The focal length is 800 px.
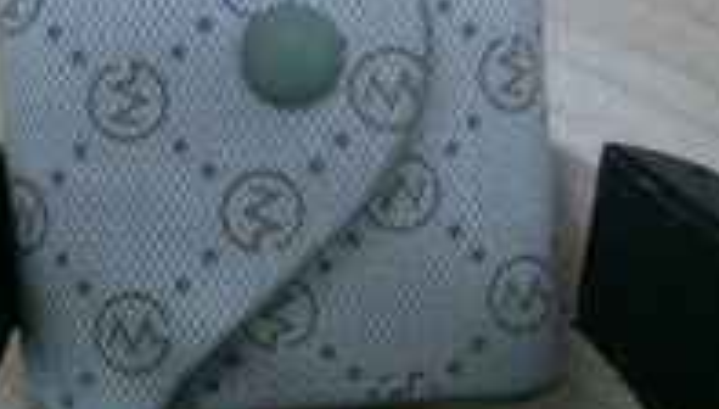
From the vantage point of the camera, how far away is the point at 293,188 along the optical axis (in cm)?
8.5

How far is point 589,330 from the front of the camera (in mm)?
95

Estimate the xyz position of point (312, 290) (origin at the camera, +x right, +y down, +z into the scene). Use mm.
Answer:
(-6, 9, 90)

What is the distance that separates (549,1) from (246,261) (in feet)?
0.18

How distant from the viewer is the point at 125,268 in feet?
0.27

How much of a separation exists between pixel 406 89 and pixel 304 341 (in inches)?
1.19

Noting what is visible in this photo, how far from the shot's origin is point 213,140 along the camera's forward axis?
0.08 m

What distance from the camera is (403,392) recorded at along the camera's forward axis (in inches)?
3.69

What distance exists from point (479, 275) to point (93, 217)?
0.142 ft

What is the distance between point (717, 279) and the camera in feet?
0.24

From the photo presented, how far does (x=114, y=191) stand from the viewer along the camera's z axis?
0.08 metres

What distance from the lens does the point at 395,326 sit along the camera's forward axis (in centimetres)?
9.2

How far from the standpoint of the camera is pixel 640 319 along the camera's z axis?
85mm

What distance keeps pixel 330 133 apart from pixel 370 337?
24 mm

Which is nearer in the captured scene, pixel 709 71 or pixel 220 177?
pixel 220 177

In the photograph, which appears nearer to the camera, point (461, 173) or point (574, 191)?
point (461, 173)

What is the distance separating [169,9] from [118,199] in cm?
2.2

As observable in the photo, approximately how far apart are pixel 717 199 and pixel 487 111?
0.02m

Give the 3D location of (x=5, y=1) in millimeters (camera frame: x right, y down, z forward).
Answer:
(-34, -20, 72)

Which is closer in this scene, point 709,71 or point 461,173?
point 461,173

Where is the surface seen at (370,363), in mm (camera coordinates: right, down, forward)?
(1, 18, 93)
